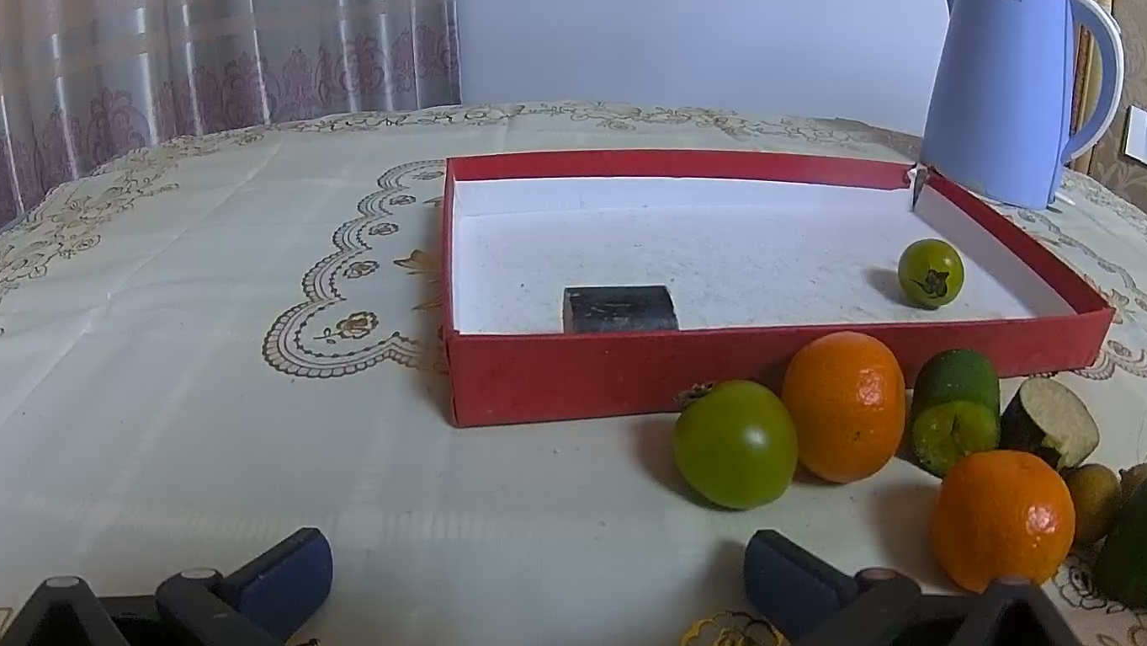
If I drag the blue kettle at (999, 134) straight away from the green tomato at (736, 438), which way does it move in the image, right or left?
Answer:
right
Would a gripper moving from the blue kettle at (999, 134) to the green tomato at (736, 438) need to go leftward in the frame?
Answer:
yes
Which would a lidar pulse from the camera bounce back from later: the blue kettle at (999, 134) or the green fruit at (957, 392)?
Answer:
the blue kettle
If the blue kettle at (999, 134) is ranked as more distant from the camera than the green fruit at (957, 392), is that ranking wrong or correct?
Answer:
correct
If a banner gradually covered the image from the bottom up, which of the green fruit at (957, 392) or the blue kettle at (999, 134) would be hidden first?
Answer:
the green fruit
